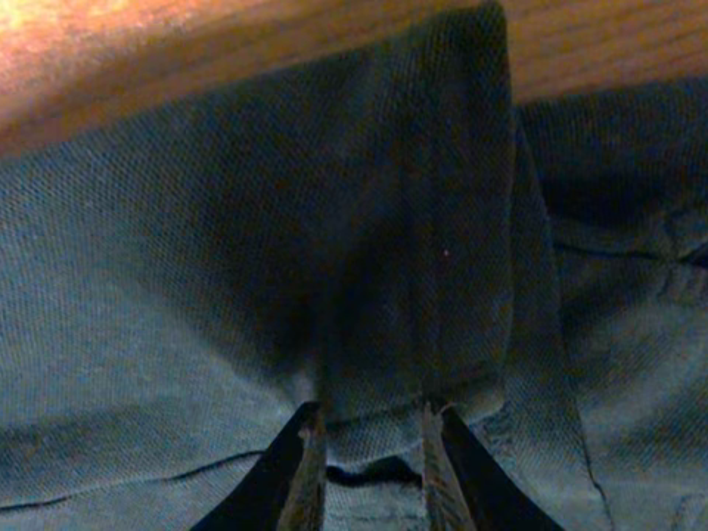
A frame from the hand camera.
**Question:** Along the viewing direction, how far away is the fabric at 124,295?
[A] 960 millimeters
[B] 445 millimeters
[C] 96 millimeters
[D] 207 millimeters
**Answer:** C

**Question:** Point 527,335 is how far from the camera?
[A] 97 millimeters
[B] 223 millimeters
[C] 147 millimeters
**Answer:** A

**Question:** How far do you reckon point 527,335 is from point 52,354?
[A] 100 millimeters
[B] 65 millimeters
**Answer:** A

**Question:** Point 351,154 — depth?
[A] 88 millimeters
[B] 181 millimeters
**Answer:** A

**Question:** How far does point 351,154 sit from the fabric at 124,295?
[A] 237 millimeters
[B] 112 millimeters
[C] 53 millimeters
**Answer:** C

